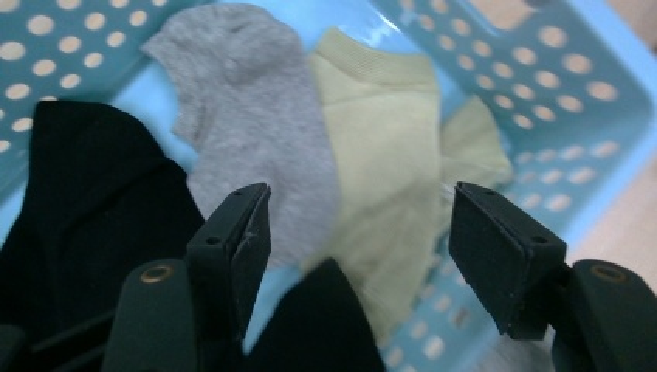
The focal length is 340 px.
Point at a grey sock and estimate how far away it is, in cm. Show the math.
Location: (228, 51)
Edge pixels: (196, 150), (320, 109)
Size in pixels = sqrt((320 - 196)^2 + (150 - 109)^2) = 131 px
Actual size: about 7.0 cm
Distance = focal length * actual size / size in pixels = 340 * 7.0 / 131 = 18.2 cm
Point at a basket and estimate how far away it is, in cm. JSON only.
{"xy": [560, 73], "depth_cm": 14.4}
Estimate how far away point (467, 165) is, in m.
0.169
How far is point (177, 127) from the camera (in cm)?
18.1
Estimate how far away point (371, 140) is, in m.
0.185
